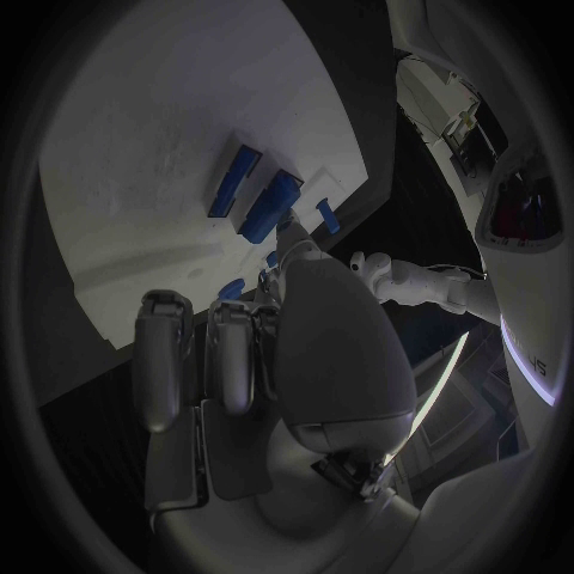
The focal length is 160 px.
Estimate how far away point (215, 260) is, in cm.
17.5
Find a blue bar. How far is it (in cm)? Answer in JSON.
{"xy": [245, 158], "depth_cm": 8.8}
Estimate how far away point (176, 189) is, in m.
0.087
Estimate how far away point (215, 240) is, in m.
0.166
